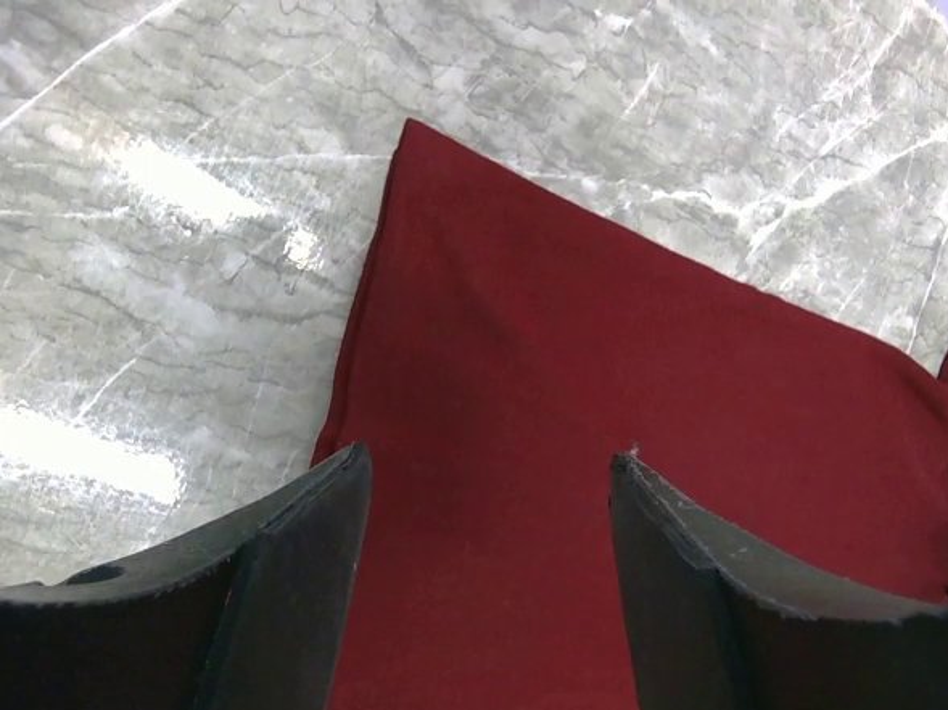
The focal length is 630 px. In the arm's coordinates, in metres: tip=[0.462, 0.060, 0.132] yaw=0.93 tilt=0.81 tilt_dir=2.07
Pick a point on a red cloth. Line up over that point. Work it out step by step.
Red cloth: at (527, 342)
Going straight down, the gripper lands at: (383, 390)
Gap right in the image: about 0.062 m
Gap up in the image: about 0.019 m
Image right, in the arm's axes = (cos(yaw), sin(yaw)) = (cos(0.93), sin(0.93)) = (0.598, 0.802)
Image up, in the arm's axes = (-sin(yaw), cos(yaw)) = (-0.802, 0.598)
Move = gap right * image right + gap up * image up = 0.062 * (0.598, 0.802) + 0.019 * (-0.802, 0.598) = (0.022, 0.061) m
New position = tip + move = (0.462, 0.060) + (0.022, 0.061) = (0.484, 0.121) m
Distance to move = sqrt(0.022^2 + 0.061^2) = 0.065 m
Lined up before moving (within 0.02 m)? 0.065 >= 0.02, so no
